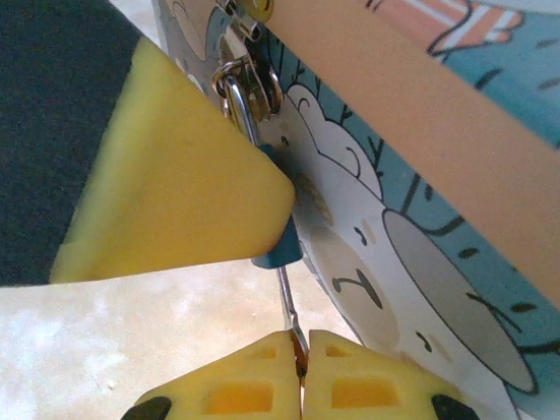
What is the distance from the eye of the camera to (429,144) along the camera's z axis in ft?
0.153

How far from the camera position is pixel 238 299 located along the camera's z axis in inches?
5.60

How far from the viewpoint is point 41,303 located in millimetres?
158

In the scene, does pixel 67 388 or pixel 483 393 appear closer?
pixel 483 393

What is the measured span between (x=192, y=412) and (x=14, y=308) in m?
0.133

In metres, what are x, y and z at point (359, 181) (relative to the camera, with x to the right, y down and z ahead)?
(0.013, -0.005, 0.066)

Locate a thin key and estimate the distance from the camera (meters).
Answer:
[288, 305], 0.095 meters

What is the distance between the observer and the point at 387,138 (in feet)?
0.176

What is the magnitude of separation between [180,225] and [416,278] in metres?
0.038

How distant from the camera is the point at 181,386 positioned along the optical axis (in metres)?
0.069

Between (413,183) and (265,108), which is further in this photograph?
(265,108)

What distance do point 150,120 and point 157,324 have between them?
0.349 feet

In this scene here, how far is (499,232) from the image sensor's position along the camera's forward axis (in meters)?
0.042

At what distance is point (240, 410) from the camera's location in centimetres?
7.4

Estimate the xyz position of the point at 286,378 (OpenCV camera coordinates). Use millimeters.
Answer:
(1, 29, 70)

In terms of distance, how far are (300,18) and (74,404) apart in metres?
0.141

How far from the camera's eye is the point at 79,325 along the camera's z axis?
150 mm
